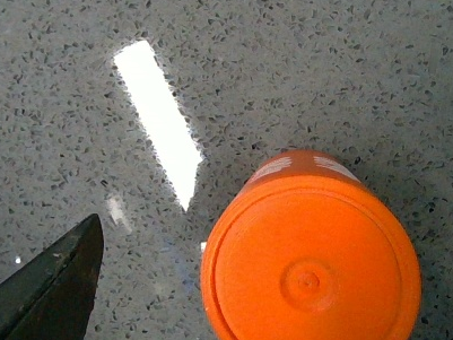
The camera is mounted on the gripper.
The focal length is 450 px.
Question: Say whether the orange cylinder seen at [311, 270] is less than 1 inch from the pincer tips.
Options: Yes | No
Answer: Yes

